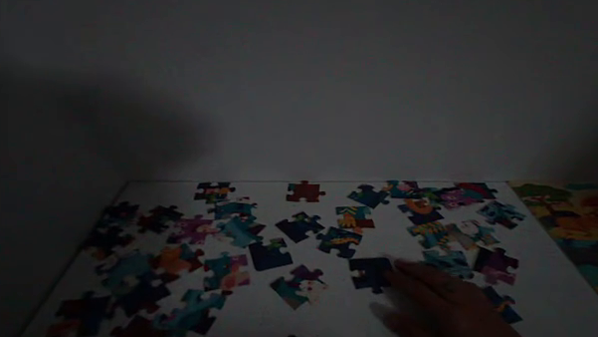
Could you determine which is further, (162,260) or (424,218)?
(424,218)

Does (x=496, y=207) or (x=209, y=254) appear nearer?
(x=209, y=254)

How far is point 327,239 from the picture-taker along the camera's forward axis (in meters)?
0.37

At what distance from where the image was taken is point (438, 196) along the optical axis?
0.43 meters

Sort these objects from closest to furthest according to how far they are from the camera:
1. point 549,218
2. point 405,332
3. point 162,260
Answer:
point 405,332 < point 162,260 < point 549,218

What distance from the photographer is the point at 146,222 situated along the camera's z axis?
405 mm

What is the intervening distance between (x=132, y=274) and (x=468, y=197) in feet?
1.47

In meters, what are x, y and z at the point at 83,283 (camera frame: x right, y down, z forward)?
(-0.229, 0.162, 0.328)

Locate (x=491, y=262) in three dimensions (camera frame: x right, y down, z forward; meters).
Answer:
(0.222, 0.143, 0.334)

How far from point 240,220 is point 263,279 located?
0.11 m

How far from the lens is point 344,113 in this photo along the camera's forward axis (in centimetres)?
47.7

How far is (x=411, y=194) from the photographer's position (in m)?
0.44

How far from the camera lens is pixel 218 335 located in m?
0.27

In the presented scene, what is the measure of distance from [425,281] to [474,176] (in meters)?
0.27

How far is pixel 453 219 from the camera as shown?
0.40 meters

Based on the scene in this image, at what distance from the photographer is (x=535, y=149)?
45.8 cm

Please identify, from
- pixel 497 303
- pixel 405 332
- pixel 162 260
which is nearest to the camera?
pixel 405 332

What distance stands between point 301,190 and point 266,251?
13.4cm

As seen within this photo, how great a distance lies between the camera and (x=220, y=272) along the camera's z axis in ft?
1.10

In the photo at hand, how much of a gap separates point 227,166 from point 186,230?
140 mm

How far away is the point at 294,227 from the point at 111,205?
25.6 centimetres

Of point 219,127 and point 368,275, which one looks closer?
point 368,275

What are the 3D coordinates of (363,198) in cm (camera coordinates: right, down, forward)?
(9.2, 5.6, 43.5)
